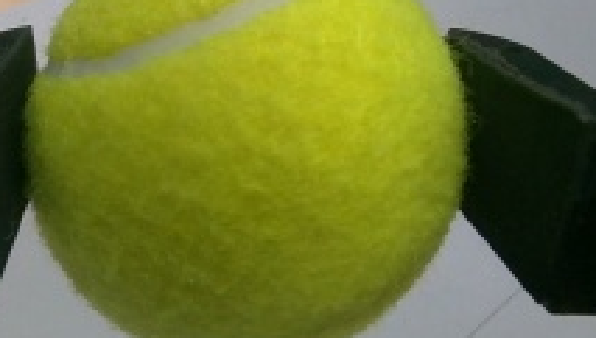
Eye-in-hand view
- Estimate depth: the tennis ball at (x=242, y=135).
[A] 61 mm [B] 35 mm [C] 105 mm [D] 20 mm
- A
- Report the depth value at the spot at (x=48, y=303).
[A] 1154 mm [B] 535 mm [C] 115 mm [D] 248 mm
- D
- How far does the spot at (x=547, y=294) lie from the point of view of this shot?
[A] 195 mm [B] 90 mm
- B
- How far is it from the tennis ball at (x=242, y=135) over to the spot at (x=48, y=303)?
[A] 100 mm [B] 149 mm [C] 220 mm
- C
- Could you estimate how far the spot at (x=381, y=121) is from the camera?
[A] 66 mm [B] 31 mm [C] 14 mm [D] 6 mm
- A
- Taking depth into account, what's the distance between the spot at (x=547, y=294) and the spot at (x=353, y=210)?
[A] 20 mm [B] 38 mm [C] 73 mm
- B
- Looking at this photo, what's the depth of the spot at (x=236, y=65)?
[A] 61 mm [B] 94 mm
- A
